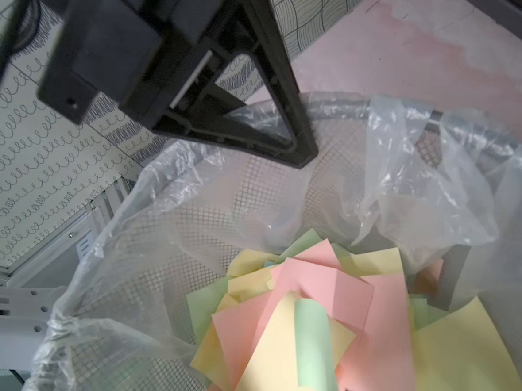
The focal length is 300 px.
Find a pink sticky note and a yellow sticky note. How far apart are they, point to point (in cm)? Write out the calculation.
Pink sticky note: pixel (375, 371), depth ≈ 18.5 cm
Yellow sticky note: pixel (245, 286), depth ≈ 23.4 cm
Offset across the image ≈ 9.7 cm
Depth offset = 23.4 - 18.5 = 4.9 cm
Total distance = √(offset across the image² + depth offset²) = √(9.7² + 4.9²) = 10.9 cm
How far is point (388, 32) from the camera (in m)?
0.486
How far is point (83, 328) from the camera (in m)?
0.144
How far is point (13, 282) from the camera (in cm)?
56.2
